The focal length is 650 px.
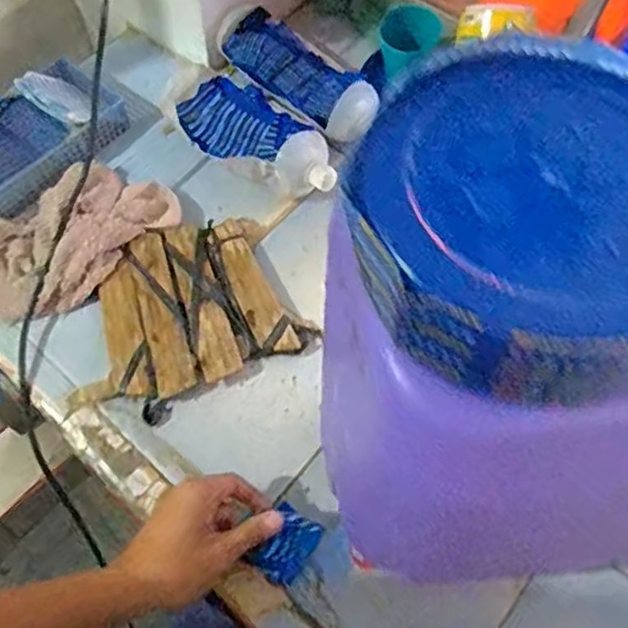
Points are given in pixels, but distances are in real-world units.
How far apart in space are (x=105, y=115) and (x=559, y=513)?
62.7cm

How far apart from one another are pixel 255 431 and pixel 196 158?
339 millimetres

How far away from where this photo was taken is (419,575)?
564mm

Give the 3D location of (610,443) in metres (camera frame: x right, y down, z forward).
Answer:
(0.241, 0.105, 0.549)

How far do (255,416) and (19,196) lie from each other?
1.220ft

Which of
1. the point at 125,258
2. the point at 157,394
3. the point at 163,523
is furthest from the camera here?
the point at 125,258

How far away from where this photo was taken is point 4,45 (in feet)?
2.923

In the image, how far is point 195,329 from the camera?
64.6 cm

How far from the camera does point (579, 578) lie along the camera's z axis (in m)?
0.569

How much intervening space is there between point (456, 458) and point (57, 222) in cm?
47.2

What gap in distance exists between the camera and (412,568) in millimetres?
563

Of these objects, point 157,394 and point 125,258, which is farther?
point 125,258

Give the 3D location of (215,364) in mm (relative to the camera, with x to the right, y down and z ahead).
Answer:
(-96, 48, 632)

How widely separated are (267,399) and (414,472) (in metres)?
0.161

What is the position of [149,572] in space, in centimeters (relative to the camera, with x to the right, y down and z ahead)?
(-11.9, 18.4, 47.9)

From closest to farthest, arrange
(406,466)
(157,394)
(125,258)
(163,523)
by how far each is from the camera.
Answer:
1. (163,523)
2. (406,466)
3. (157,394)
4. (125,258)

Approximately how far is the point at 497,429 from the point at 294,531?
187mm

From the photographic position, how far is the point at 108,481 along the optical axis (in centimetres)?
59.8

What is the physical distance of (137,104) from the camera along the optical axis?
758 mm

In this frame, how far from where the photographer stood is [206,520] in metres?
0.504

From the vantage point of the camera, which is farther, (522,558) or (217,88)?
(217,88)

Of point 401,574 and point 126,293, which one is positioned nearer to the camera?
point 401,574

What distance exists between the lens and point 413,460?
0.554 meters
